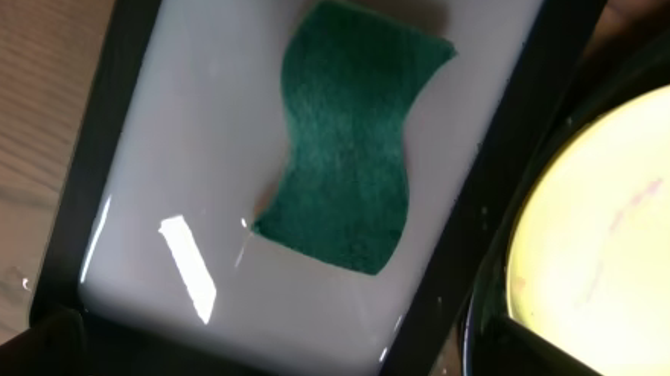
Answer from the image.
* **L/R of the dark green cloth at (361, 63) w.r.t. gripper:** Right
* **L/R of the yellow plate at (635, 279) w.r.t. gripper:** Right
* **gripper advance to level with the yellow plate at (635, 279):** 5.3 inches
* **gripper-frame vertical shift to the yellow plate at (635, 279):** 3.8 inches down
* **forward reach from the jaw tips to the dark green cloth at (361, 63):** 5.5 inches
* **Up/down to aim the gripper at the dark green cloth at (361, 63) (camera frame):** Up
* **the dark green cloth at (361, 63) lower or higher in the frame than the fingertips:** Higher
